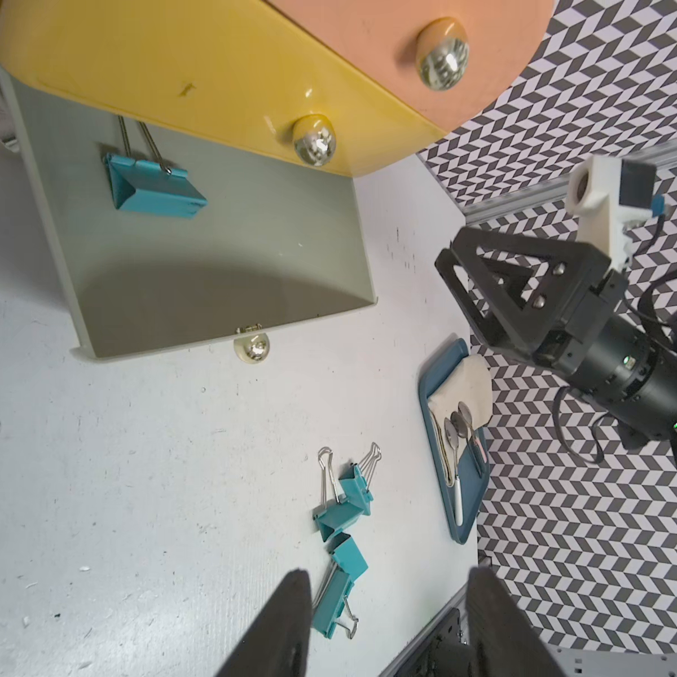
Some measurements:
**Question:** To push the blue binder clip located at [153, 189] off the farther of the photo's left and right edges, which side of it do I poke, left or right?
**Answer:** left

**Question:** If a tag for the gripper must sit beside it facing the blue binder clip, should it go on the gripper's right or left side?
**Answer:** left

